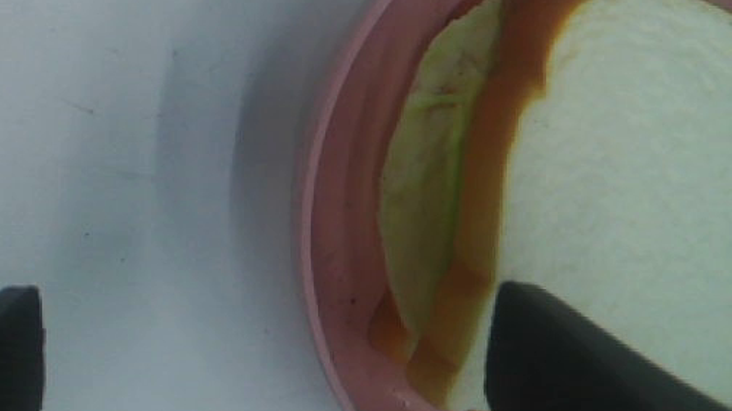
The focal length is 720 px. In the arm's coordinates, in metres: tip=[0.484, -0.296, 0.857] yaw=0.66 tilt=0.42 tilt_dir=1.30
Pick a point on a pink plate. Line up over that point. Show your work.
Pink plate: at (346, 265)
Spot straight below the gripper: (141, 215)
Gap right in the picture: about 0.064 m
Gap up in the picture: about -0.018 m
Picture right, in the arm's axes = (cos(yaw), sin(yaw)) = (cos(0.66), sin(0.66)) = (0.790, 0.613)
Picture up, in the arm's axes = (-sin(yaw), cos(yaw)) = (-0.613, 0.790)
Move = gap right * picture right + gap up * picture up = 0.064 * (0.790, 0.613) + (-0.018) * (-0.613, 0.790) = (0.062, 0.025) m
Goal = tip + move = (0.484, -0.296) + (0.062, 0.025) = (0.546, -0.271) m
Length of the move = sqrt(0.062^2 + 0.025^2) = 0.067 m
Lined up before the move (within 0.02 m)? 0.067 >= 0.02, so no
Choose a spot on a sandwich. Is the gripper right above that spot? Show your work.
Sandwich: at (574, 192)
Spot straight below the gripper: (141, 215)
Gap right in the picture: about 0.114 m
Gap up in the picture: about 0.010 m
Picture right, in the arm's axes = (cos(yaw), sin(yaw)) = (cos(0.66), sin(0.66)) = (0.790, 0.613)
Picture up, in the arm's axes = (-sin(yaw), cos(yaw)) = (-0.613, 0.790)
Move = gap right * picture right + gap up * picture up = 0.114 * (0.790, 0.613) + 0.010 * (-0.613, 0.790) = (0.084, 0.078) m
Goal = tip + move = (0.484, -0.296) + (0.084, 0.078) = (0.568, -0.218) m
Length of the move = sqrt(0.084^2 + 0.078^2) = 0.115 m
Lined up (within 0.02 m)? 0.115 >= 0.02, so no
